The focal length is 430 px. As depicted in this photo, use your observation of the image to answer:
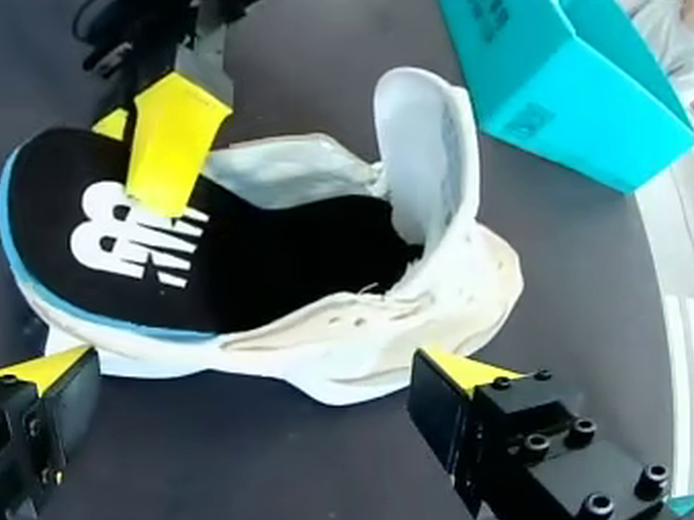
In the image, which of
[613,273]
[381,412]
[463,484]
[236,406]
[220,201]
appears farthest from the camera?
[613,273]

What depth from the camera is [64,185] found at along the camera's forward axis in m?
0.100

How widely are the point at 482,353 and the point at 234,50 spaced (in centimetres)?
30.3

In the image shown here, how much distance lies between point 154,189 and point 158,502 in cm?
16.8

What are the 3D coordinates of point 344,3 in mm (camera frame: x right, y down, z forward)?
(8, -267, 396)

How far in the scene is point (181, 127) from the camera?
118mm

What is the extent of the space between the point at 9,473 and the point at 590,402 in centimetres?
41.9

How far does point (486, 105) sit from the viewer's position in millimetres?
391

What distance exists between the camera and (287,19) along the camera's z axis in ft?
1.142

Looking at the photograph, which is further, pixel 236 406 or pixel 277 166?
pixel 236 406

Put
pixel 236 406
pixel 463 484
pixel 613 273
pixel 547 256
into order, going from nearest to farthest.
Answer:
pixel 463 484, pixel 236 406, pixel 547 256, pixel 613 273

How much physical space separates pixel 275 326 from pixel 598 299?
1.255 feet

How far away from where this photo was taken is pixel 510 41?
0.357 m

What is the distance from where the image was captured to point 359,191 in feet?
0.609

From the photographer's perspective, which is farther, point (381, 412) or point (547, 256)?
point (547, 256)

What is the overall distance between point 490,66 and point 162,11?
0.341 metres

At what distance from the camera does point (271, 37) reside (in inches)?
12.97

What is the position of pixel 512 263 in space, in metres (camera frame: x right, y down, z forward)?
(0.106, 0.005, 0.261)

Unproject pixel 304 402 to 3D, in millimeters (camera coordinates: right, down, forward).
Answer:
(-22, 82, 237)

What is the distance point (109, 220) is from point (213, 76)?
0.188 feet

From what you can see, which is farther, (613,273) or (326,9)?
(613,273)

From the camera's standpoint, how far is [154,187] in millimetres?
117

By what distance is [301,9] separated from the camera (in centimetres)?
36.2
